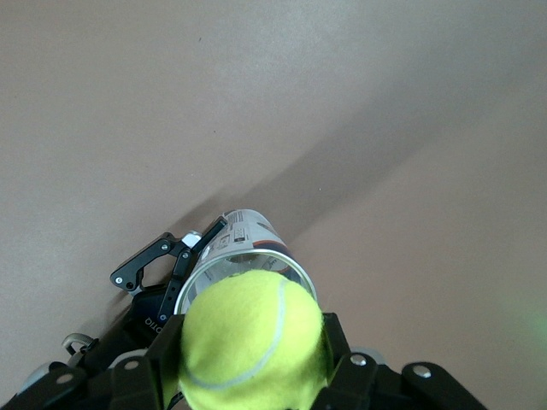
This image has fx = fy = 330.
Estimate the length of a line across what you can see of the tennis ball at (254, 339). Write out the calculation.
Physical span ≈ 5.8 cm
Edges: (180, 339), (325, 339)
Span in pixels = 325 - 180 = 145 px
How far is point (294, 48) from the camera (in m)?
0.34
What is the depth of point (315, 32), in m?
0.34
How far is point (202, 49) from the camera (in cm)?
33.1
